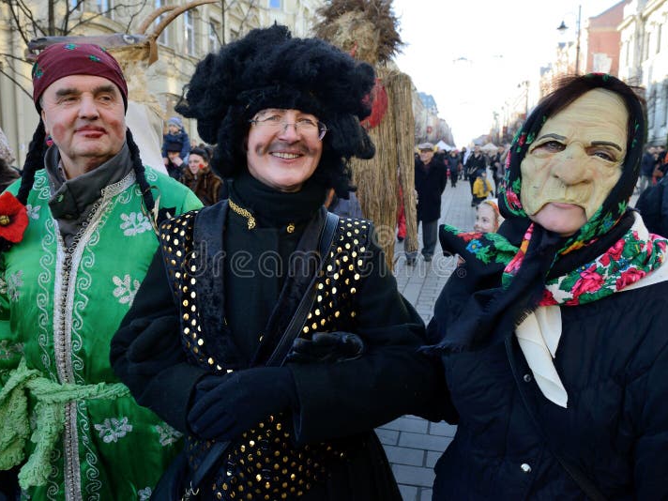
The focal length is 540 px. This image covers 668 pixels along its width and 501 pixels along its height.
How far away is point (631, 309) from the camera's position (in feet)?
4.16

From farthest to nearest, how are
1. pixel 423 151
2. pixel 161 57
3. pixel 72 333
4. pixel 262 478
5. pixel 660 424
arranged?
pixel 161 57 → pixel 423 151 → pixel 72 333 → pixel 262 478 → pixel 660 424

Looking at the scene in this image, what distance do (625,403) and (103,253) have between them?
1.70 meters

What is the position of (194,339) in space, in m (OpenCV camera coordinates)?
(-0.40, 0.25, 1.52)

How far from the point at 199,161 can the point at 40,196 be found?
17.4ft

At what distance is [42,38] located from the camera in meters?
2.46

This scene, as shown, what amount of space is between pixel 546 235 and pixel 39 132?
77.4 inches

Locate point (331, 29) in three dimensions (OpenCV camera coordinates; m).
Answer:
(-0.02, -1.70, 4.14)

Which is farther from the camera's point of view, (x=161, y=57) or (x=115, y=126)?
(x=161, y=57)

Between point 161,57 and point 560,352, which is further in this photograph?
point 161,57

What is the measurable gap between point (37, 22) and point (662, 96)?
3740 centimetres

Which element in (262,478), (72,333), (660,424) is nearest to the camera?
(660,424)

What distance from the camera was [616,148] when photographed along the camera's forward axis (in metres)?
1.32

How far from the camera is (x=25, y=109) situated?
1328cm

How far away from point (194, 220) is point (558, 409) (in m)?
1.14

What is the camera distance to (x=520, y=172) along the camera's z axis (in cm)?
145

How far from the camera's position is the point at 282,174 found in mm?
1522

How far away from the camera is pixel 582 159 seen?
4.31 feet

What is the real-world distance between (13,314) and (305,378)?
4.20 feet

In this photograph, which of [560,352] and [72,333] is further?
[72,333]

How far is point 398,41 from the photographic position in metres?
4.25

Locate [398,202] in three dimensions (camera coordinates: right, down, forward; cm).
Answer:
(60, -45, 500)

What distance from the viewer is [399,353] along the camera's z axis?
59.8 inches
